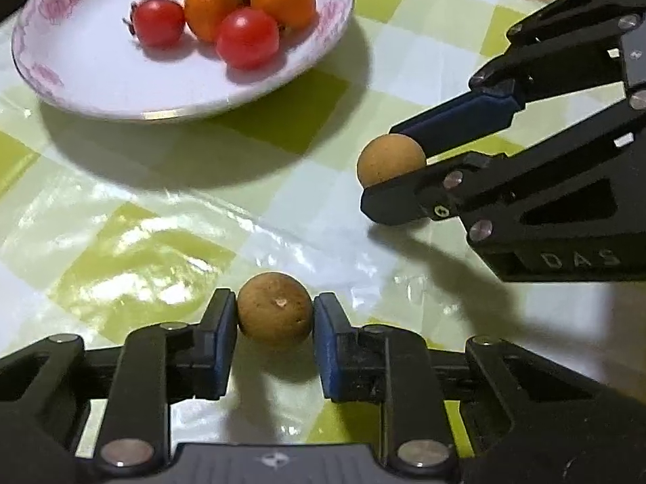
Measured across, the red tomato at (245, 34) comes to 0.029 meters.
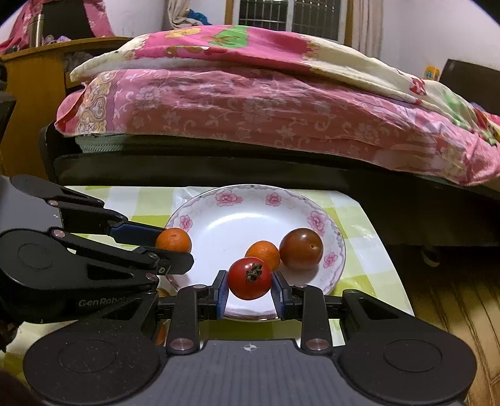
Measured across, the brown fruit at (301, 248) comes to 0.041 meters.
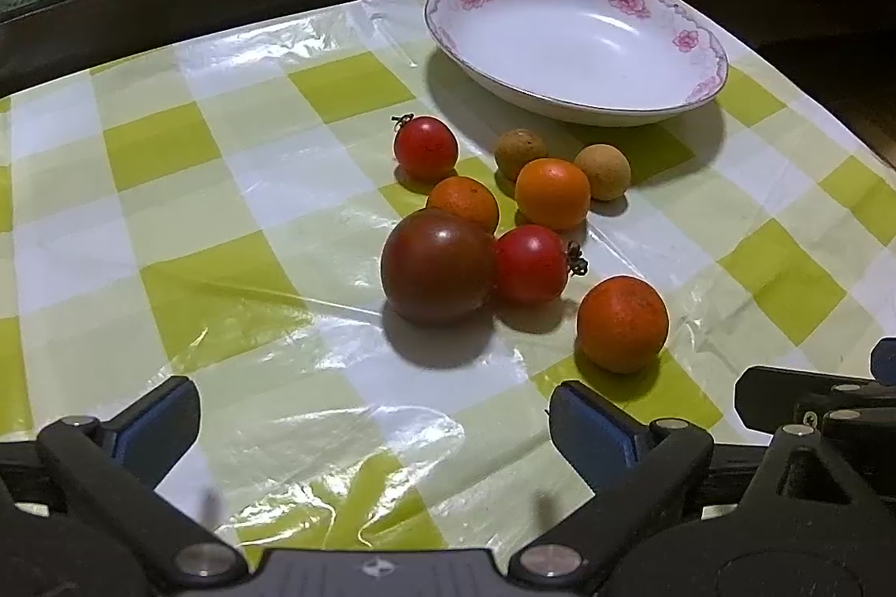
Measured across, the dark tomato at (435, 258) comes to 0.039 meters.
